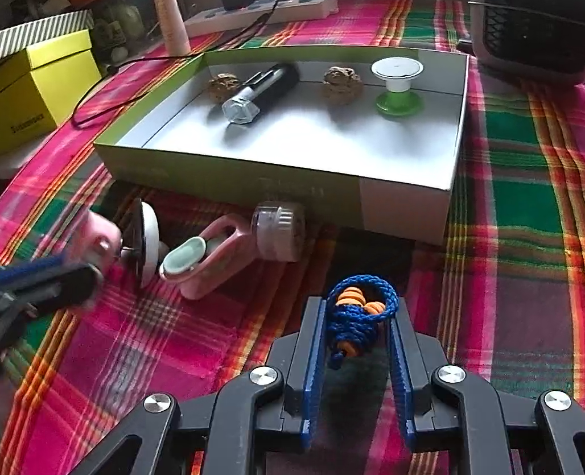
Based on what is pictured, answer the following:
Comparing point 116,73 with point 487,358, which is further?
point 116,73

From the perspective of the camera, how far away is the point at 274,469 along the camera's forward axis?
0.355 ft

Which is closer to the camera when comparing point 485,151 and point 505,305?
point 505,305

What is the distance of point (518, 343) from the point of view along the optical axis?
11.3cm

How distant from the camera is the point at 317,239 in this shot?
169 millimetres

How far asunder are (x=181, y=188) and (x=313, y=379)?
16.1 cm

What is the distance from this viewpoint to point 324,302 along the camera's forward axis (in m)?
0.115

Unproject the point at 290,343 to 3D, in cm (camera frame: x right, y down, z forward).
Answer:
(-0.1, 3.0, 9.6)

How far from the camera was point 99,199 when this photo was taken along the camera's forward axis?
242mm

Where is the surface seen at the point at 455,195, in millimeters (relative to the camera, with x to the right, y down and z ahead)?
(84, -22, 167)

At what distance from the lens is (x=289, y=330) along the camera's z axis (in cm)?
14.3

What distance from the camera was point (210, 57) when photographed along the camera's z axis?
0.975ft

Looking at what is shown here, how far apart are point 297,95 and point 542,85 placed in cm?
20.8

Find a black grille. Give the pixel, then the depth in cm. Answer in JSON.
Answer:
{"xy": [537, 9], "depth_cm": 17.5}

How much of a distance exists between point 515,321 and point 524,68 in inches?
8.84

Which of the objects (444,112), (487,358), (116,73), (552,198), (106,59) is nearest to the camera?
(487,358)

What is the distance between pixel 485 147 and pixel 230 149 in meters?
0.167

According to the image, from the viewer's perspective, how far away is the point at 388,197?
0.456ft
